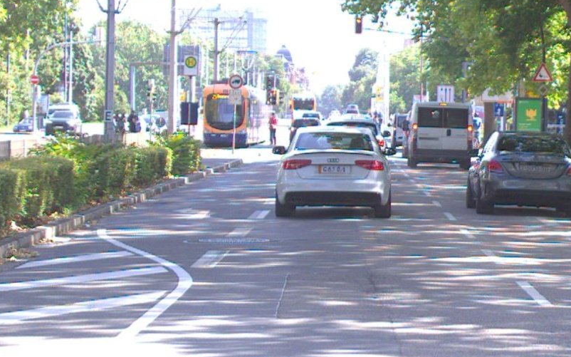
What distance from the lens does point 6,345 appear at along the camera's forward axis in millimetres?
16941

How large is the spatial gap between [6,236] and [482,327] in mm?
11653

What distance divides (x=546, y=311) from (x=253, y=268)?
5.94m

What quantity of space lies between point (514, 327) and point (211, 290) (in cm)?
435

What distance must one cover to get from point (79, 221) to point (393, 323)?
53.7 feet

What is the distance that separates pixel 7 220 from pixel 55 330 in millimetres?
9900

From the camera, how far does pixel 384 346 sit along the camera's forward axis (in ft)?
54.5

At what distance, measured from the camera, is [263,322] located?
18.5 meters

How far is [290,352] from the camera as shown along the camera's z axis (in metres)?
16.2

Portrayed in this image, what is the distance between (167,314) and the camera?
762 inches

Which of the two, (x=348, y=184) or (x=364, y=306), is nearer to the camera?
(x=364, y=306)

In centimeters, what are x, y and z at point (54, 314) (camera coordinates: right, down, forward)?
(-184, 107, 1958)

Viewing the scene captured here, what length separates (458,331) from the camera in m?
17.9

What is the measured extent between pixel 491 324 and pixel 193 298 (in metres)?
3.41

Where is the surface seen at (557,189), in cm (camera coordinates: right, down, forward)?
(445, 18, 3986)

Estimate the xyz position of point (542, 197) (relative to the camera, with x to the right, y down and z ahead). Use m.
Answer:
(4.21, 0.30, 39.94)

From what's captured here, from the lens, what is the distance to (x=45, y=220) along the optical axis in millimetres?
32916

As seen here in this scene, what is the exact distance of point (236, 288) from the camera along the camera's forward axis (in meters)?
22.2

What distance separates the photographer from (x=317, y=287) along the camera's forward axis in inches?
873
